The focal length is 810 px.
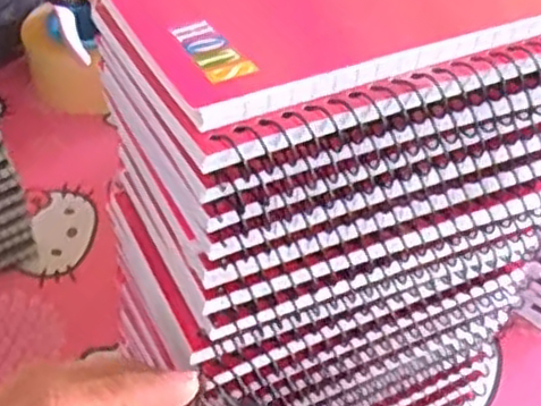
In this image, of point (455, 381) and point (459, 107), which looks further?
point (455, 381)

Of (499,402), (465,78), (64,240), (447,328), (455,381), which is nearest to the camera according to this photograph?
(465,78)

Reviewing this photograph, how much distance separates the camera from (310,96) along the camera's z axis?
198 millimetres

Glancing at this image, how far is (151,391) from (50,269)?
1.061ft

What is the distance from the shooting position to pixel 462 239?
0.265 m

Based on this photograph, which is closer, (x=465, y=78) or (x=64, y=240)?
(x=465, y=78)

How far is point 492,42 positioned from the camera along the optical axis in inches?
8.61

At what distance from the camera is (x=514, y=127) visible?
9.40 inches

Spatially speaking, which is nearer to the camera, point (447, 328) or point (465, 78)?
point (465, 78)

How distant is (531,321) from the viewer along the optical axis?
1.662 ft

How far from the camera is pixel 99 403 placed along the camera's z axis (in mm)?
223

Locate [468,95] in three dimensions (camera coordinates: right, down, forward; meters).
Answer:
(0.053, -0.028, 0.215)

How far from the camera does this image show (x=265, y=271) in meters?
0.230

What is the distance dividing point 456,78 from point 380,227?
0.171ft

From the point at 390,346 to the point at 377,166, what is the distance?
0.312 feet

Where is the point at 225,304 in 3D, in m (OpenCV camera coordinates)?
(-0.013, 0.029, 0.230)

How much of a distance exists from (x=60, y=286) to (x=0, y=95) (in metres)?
0.222

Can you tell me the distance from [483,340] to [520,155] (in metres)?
0.100

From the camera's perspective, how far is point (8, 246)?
1.706 feet

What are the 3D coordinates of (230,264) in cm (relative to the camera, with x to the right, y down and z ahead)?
(-1.1, 1.7, 22.1)

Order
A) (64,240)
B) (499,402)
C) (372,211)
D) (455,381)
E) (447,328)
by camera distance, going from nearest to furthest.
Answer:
(372,211), (447,328), (455,381), (499,402), (64,240)

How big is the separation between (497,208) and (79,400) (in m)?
0.141

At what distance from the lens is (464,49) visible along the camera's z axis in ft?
0.708
